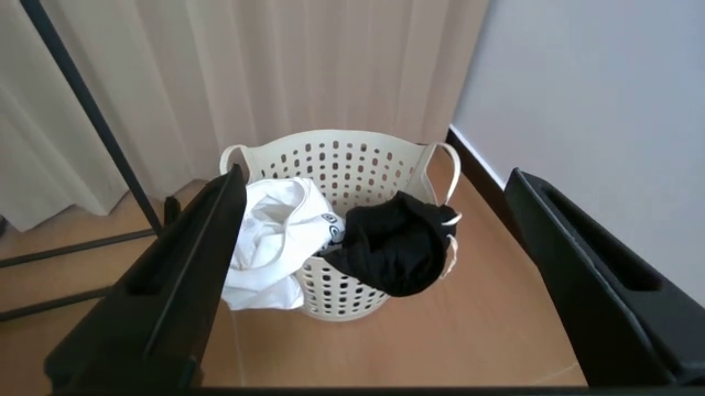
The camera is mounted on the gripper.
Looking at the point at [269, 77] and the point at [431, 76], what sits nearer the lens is the point at [269, 77].
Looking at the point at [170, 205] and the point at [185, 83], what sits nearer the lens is the point at [185, 83].
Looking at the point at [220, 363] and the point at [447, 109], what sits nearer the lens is the point at [220, 363].
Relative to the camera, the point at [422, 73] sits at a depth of 108.6 cm.
